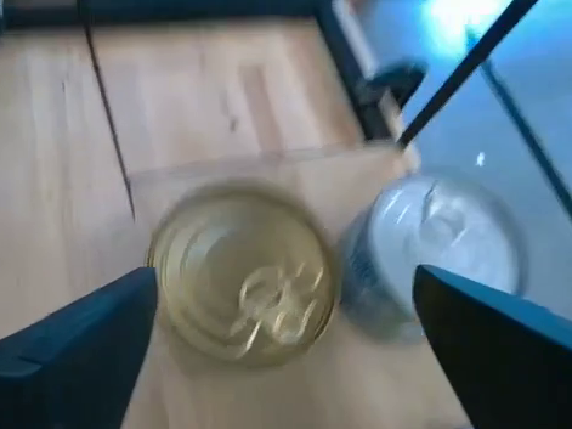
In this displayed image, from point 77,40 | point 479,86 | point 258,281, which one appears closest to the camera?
point 258,281

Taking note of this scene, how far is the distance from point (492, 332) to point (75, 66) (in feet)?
1.20

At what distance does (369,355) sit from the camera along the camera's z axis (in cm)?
25.2

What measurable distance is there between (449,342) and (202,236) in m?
0.12

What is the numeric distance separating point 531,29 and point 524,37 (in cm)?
8.1

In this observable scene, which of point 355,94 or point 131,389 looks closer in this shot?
point 131,389

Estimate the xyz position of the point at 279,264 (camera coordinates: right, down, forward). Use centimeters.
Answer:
(-0.4, 2.5, 19.7)

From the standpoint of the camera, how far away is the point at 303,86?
1.219 feet

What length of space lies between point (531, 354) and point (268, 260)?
0.13 metres

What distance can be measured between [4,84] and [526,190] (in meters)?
1.67

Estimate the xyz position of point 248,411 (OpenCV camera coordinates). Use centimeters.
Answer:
(-2.2, 11.1, 22.1)

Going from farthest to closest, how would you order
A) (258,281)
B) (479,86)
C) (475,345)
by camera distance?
(479,86) → (258,281) → (475,345)

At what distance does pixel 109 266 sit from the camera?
0.892 ft

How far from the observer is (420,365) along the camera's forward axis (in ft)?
0.85

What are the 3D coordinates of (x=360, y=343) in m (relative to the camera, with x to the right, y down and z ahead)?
(0.046, 0.082, 0.254)

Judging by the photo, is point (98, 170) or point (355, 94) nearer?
point (98, 170)

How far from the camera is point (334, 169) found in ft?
1.13

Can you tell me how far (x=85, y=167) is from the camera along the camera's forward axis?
0.969ft

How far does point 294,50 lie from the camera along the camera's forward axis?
38.9cm

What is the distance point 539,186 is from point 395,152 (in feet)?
4.83

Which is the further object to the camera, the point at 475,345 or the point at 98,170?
the point at 98,170

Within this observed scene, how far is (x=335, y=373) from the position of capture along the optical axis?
0.24 m

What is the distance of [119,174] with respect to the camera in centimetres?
30.0
